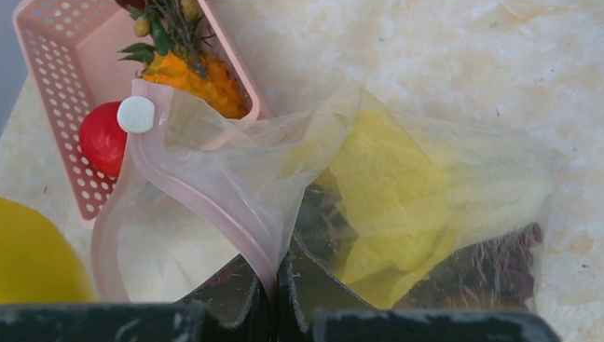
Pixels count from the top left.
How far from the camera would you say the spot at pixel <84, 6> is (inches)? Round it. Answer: 19 inches.
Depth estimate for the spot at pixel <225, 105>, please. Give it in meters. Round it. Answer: 0.35 meters.
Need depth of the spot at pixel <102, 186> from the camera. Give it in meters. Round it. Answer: 0.42 meters.
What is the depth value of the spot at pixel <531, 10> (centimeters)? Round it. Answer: 37 centimeters.
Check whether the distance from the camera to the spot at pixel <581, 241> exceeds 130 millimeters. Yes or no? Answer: Yes.
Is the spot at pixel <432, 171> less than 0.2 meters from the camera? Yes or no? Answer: No.
